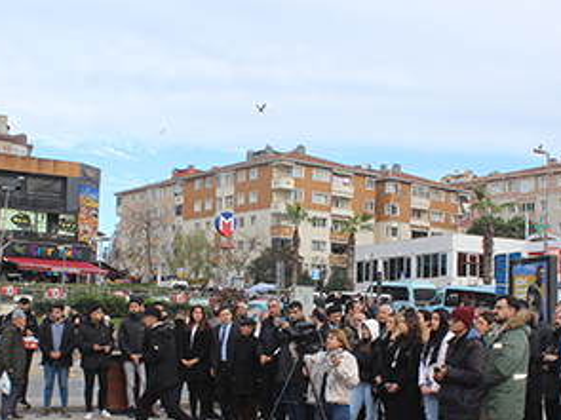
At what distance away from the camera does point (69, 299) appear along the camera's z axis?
36.1 m

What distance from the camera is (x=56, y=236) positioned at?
72.7 meters

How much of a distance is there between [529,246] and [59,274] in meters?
33.8

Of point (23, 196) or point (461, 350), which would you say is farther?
point (23, 196)

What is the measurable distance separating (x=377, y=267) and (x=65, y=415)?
50591 millimetres

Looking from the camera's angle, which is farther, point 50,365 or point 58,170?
point 58,170

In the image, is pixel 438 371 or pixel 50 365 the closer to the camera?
pixel 438 371

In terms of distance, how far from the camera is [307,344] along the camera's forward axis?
883cm

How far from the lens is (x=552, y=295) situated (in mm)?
18891

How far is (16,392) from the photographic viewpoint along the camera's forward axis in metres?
13.2

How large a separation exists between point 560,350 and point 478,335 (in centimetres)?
226

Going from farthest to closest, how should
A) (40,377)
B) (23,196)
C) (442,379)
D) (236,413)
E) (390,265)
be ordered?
(23,196) → (390,265) → (40,377) → (236,413) → (442,379)

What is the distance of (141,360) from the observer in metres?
13.0

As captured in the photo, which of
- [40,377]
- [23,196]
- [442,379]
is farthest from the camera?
[23,196]

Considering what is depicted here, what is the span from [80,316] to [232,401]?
315cm

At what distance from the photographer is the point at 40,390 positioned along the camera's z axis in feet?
58.8

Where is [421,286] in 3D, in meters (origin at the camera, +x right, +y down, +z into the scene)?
(7.33, 3.98, 42.99)

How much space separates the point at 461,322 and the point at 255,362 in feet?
19.1

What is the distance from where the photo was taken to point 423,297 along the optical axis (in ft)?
138

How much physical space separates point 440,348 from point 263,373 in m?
4.56

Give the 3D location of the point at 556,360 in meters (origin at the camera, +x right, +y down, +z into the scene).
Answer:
(3.25, 1.77, 9.63)

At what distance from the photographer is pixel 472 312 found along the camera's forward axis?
317 inches

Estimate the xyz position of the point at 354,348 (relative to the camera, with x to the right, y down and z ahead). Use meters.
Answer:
(1.02, 1.91, 11.27)
